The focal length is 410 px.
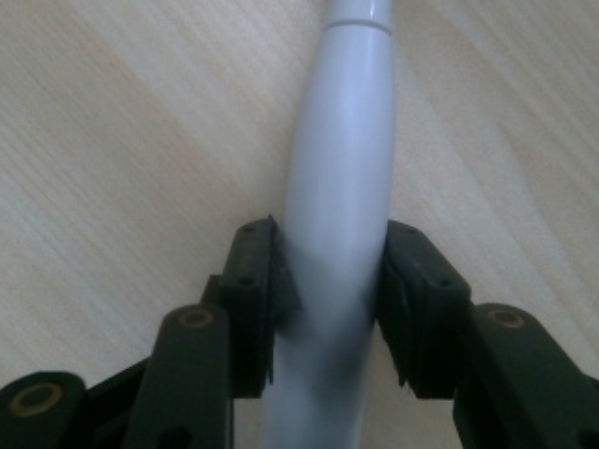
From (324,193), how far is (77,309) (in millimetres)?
81

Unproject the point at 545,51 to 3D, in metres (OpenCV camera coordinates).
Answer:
(0.067, -0.048, 0.113)

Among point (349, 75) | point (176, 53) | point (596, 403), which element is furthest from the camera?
point (176, 53)

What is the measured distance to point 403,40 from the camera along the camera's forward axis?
4.35 inches

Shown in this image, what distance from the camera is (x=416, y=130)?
0.113 metres

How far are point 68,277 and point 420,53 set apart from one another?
115 mm

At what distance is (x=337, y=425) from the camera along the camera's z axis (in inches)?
3.39

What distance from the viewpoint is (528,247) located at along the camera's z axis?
118 millimetres

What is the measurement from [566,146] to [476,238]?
0.036m

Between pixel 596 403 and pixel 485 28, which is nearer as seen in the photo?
pixel 596 403

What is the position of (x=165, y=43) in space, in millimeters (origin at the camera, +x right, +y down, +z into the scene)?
(-36, -48, 107)

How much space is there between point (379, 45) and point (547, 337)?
0.060 meters

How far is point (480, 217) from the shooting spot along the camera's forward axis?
11.7 cm

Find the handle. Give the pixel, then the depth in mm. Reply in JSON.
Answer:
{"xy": [341, 141], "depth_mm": 80}

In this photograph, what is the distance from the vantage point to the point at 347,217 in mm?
81

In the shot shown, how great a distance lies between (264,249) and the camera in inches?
3.21

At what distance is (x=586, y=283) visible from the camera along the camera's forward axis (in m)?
0.120

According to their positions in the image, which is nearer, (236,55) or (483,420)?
(483,420)
